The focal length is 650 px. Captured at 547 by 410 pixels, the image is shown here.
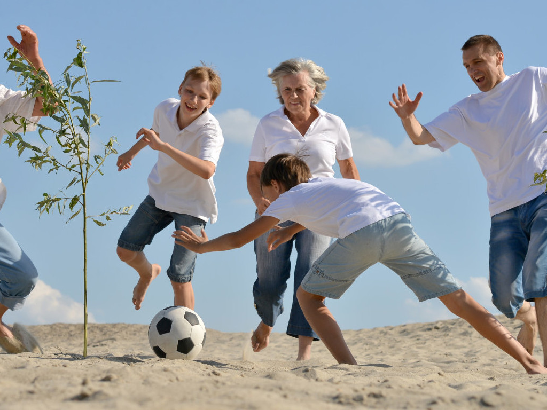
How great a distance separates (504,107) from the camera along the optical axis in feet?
16.9

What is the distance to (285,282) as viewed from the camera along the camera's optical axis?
5.69 meters

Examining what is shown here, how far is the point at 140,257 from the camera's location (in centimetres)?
631

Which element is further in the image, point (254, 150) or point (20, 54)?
point (254, 150)

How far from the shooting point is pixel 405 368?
179 inches

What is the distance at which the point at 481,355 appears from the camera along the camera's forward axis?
8840 millimetres

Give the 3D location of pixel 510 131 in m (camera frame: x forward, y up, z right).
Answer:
(5.09, 0.58, 1.87)

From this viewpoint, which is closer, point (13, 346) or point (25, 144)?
point (25, 144)

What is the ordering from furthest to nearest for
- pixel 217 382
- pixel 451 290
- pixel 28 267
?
pixel 28 267
pixel 451 290
pixel 217 382

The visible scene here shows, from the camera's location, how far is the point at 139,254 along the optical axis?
628cm

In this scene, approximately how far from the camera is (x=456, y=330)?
11.1 metres

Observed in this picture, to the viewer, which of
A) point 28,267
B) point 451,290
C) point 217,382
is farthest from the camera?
point 28,267

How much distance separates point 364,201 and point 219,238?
3.39 ft

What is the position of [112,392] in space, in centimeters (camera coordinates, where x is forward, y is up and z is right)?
(296, -86, -74)

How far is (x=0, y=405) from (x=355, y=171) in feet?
12.7

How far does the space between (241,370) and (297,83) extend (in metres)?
2.53

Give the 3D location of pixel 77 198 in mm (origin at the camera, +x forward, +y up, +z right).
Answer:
(4760, 49, -1446)

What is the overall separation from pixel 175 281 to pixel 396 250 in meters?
2.33

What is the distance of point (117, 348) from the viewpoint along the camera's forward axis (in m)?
10.5

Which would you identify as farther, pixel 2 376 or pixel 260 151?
pixel 260 151

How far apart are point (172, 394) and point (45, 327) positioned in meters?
10.7

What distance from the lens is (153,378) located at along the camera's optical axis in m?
3.29

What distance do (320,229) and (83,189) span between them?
1771mm
